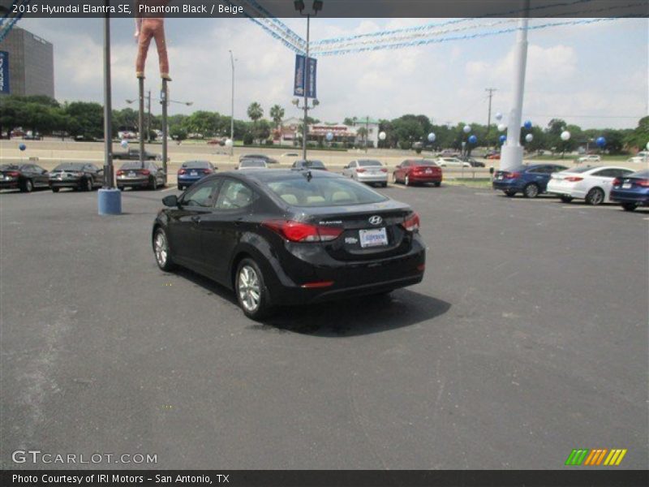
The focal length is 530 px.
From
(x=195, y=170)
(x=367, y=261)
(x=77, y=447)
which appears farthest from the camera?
(x=195, y=170)

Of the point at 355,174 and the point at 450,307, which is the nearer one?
the point at 450,307

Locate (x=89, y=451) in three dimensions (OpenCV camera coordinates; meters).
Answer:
(-1.40, 1.24, 3.16)

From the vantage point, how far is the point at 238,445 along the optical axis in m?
3.21

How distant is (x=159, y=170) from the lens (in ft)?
89.1

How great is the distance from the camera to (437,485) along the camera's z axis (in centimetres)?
284

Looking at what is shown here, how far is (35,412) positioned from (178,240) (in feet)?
12.3

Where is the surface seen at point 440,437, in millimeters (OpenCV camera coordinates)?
(721, 1211, 3293)

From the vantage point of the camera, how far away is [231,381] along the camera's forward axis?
4082 mm

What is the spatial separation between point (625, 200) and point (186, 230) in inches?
602

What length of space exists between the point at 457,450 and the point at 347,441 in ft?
2.15

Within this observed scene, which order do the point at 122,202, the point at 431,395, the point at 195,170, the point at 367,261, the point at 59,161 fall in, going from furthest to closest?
1. the point at 59,161
2. the point at 195,170
3. the point at 122,202
4. the point at 367,261
5. the point at 431,395

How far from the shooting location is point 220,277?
20.0 ft

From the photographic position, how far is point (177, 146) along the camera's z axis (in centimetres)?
7731

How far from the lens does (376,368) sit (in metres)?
4.34

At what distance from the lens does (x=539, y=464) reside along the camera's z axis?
3.04 metres

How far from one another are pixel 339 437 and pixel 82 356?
2572mm

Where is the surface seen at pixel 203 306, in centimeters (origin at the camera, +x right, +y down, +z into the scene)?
(-140, 73, 609)

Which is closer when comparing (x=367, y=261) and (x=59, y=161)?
(x=367, y=261)

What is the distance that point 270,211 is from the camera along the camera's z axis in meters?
5.39

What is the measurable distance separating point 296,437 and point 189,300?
3.40 meters

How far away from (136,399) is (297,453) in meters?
1.38
